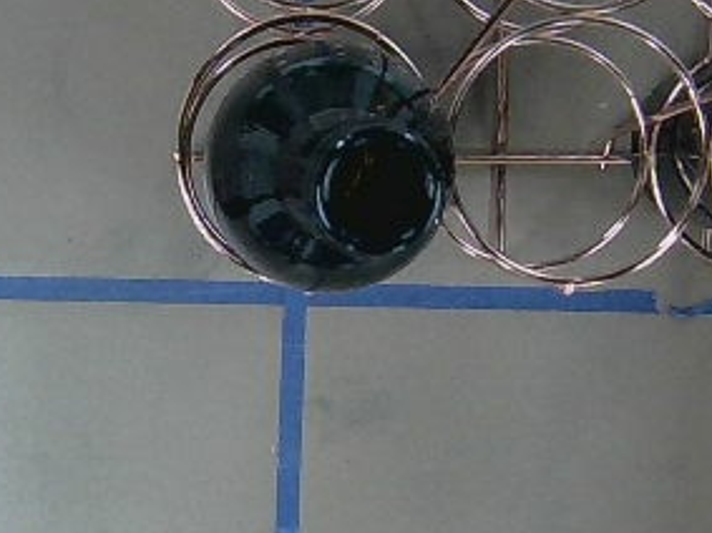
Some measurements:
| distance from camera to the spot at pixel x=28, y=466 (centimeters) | 48 |
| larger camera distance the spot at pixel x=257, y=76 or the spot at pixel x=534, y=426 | spot at pixel x=534, y=426 |
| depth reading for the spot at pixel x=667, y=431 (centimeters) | 51 |
